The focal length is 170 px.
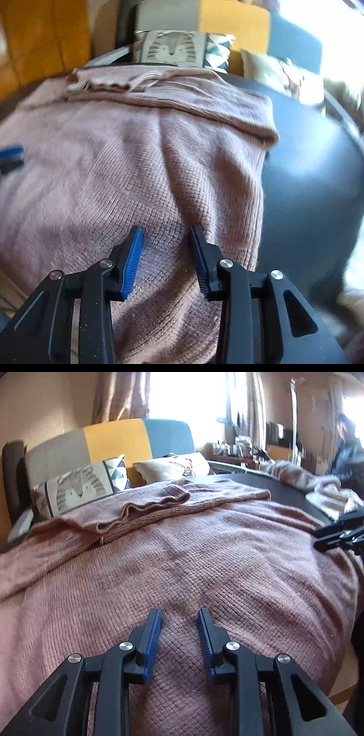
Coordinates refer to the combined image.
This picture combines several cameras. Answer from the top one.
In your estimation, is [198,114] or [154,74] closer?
[198,114]

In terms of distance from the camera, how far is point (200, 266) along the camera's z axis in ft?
0.276

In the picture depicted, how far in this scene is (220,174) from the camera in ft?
0.510

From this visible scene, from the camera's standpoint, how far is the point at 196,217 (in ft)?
0.420

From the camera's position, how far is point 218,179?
0.153 m

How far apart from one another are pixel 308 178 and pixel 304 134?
0.122 m

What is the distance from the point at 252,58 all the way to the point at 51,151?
87.0 cm

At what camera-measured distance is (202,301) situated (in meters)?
0.095

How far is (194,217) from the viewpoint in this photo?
0.128 meters

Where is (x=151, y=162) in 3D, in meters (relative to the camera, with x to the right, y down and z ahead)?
(-0.028, -0.018, 0.158)

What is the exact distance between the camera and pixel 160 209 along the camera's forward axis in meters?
0.132

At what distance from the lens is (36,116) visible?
0.739ft

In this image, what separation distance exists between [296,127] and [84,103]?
1.263 ft

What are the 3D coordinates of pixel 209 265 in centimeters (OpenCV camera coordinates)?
(1.5, 4.2, 7.9)

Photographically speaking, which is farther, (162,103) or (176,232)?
(162,103)

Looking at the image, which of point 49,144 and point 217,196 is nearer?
point 217,196

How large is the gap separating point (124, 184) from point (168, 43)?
0.844m
